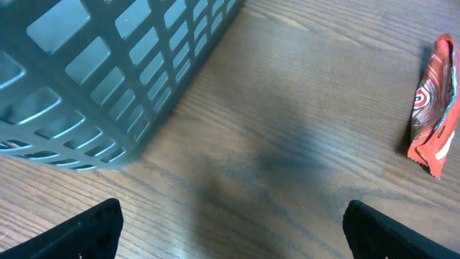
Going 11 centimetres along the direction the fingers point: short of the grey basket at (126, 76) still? no
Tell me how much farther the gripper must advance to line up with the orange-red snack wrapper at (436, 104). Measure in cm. roughly 15.7 centimetres
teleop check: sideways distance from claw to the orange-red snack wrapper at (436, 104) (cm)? right 21.4 centimetres
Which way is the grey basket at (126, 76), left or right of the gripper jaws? left
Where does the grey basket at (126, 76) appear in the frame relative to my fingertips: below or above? above
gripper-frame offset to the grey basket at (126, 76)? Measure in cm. left 6.3 centimetres, up 3.9 centimetres, forward 7.0 centimetres
